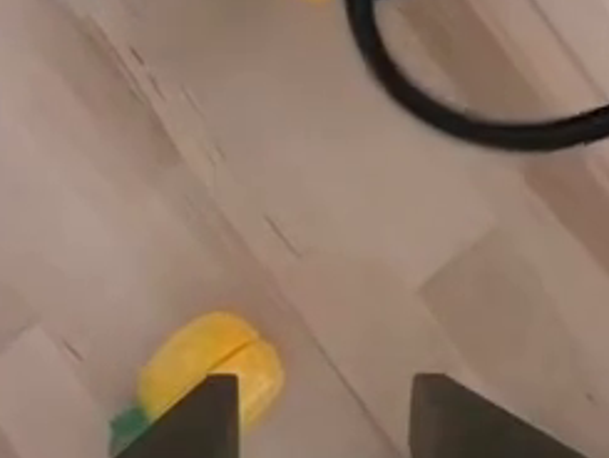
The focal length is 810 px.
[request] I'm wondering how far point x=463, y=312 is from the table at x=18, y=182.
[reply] roughly 20.0 cm
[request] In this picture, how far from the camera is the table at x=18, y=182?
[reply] roughly 34.0 cm
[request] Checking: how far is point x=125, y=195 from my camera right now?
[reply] roughly 34.3 cm
